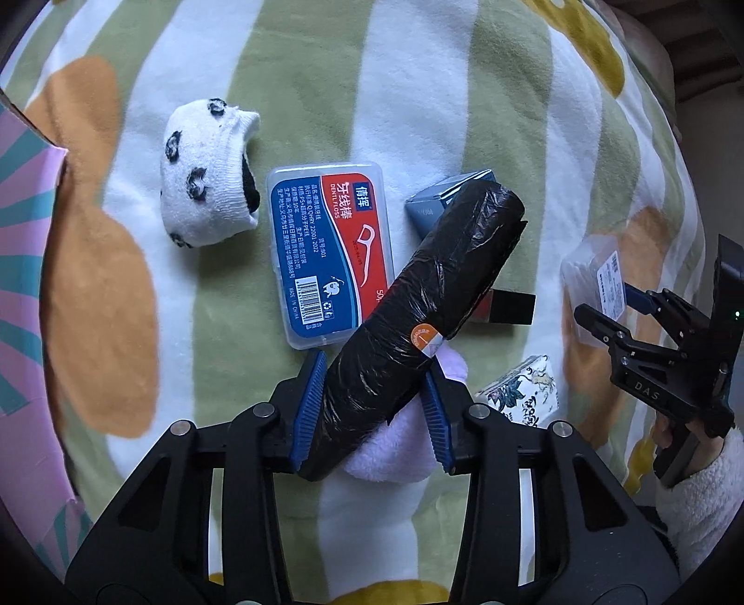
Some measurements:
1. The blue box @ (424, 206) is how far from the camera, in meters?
The depth is 0.134 meters.
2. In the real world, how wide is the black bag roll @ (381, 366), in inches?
It measures about 1.1 inches.
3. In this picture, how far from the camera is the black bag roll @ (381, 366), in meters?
I'd say 0.098 meters.
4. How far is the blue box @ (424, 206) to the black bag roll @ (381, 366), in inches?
About 3.1 inches.
